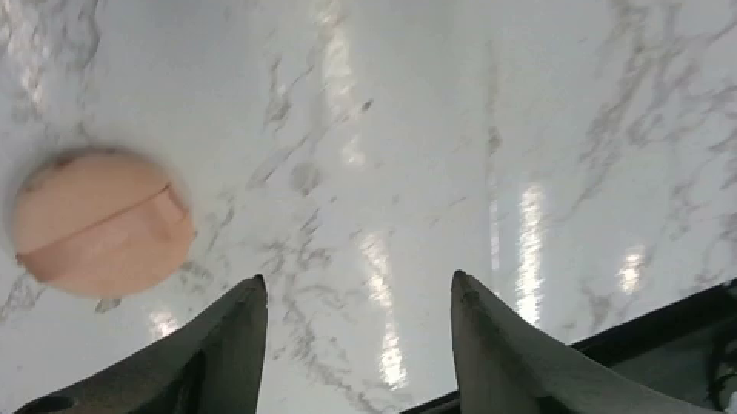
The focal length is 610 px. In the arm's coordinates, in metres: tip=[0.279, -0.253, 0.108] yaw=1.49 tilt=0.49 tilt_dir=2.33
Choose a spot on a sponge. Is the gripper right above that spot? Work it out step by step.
Sponge: pixel (102, 220)
Where the gripper would land: (273, 145)
Error right in the picture ≈ -0.063 m
Error up in the picture ≈ -0.007 m
Picture right, in the arm's axes = (cos(yaw), sin(yaw)) = (cos(1.49), sin(1.49)) = (0.081, 0.997)
Picture up, in the arm's axes = (-sin(yaw), cos(yaw)) = (-0.997, 0.081)
Move = error right × picture right + error up × picture up = -0.063 × (0.081, 0.997) + (-0.007) × (-0.997, 0.081) = (0.002, -0.063) m
New position = tip + move = (0.279, -0.253) + (0.002, -0.063) = (0.281, -0.316) m
Distance to move = √(0.002² + (-0.063)²) = 0.063 m
Lined up (within 0.02 m)? 0.063 ≥ 0.02, so no
